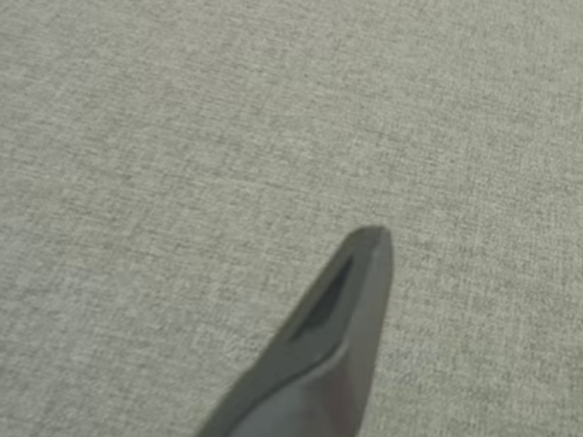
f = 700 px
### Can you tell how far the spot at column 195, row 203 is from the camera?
The distance from the camera to the spot at column 195, row 203 comes out to 192 millimeters.

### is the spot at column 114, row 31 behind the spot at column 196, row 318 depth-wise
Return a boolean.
True

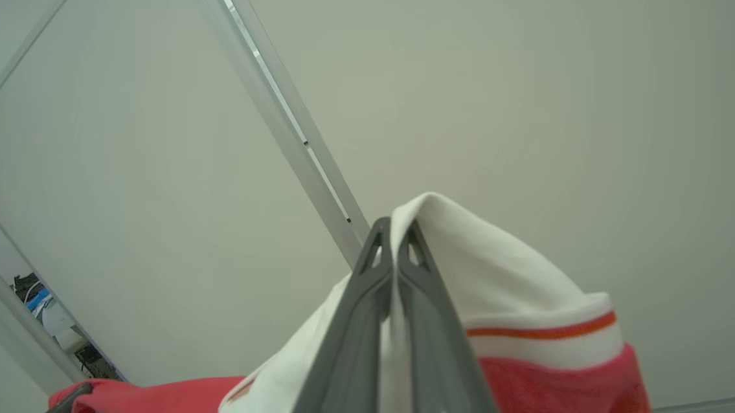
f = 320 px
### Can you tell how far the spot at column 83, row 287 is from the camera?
The distance from the camera to the spot at column 83, row 287 comes out to 980 millimeters.

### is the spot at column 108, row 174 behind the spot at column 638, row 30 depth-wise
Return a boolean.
True

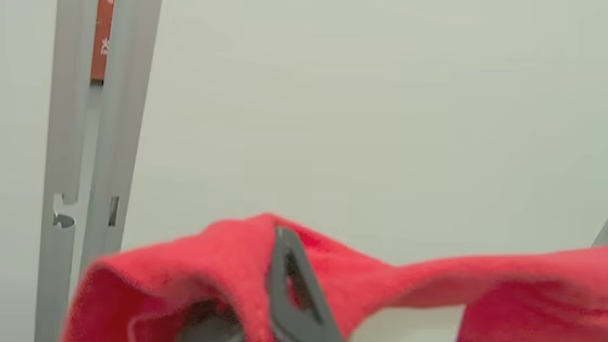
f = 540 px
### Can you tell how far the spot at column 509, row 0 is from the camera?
The distance from the camera to the spot at column 509, row 0 comes out to 651 millimeters.

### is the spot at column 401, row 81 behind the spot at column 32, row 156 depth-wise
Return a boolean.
True

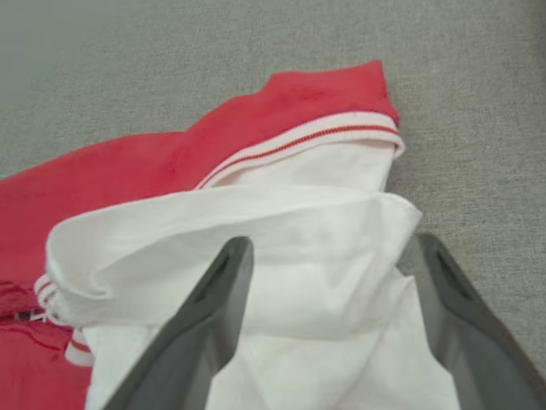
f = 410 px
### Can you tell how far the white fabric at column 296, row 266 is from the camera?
The distance from the camera to the white fabric at column 296, row 266 comes out to 134 millimeters.

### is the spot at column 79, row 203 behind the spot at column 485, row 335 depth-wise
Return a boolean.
True

